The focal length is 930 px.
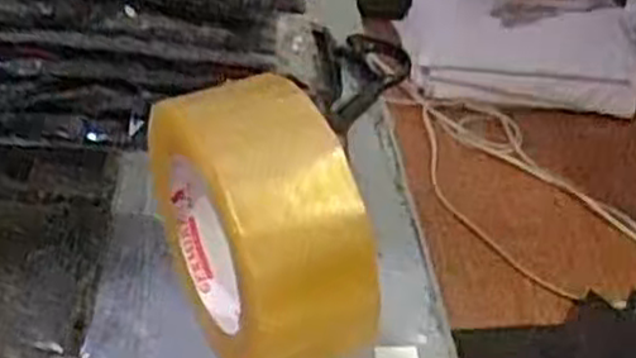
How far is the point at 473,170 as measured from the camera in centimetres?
165.3

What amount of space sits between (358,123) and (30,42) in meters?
0.193

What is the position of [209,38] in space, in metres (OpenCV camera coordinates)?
(-0.061, -0.079, 0.527)

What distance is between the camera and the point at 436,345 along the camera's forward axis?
1.435ft

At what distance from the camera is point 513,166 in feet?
5.509

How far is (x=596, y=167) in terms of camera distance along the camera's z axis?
1719 millimetres

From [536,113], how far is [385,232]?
4.338ft

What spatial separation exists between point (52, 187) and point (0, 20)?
0.315 ft

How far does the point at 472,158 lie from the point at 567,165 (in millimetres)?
186

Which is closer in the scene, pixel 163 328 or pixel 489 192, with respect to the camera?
pixel 163 328

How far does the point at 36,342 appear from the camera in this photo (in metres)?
0.415

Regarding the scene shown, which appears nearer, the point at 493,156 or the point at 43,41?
the point at 43,41

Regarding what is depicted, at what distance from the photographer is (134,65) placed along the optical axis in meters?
0.530

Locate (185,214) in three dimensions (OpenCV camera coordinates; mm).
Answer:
(-61, 16, 427)

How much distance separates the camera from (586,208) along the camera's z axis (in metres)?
1.596

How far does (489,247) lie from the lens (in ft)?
4.943

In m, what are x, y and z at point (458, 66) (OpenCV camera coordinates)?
(0.267, -0.214, 1.756)

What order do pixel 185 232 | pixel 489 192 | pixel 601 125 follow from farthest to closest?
pixel 601 125 → pixel 489 192 → pixel 185 232

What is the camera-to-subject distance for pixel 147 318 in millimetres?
445

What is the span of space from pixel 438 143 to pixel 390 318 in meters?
1.259

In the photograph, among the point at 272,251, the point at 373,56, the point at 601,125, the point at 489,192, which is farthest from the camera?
the point at 601,125

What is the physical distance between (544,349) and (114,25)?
900mm

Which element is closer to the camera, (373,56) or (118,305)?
(118,305)
